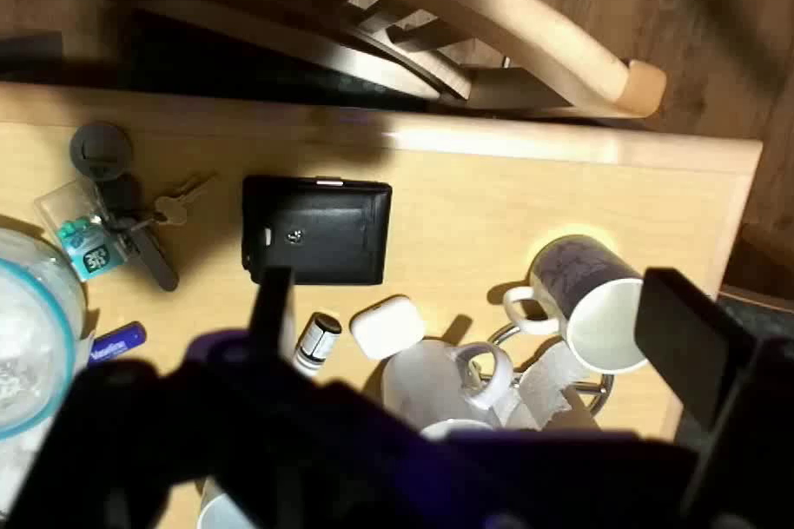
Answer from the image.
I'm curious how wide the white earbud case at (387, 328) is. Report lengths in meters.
0.060 meters
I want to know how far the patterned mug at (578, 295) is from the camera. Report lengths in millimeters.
474 millimeters
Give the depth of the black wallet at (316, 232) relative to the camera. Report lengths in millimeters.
505 millimeters
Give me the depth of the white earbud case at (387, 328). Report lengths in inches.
21.3 inches
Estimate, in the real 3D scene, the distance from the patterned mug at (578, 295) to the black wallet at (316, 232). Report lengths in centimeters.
20.4 centimeters
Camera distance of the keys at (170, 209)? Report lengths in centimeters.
50.9 centimeters
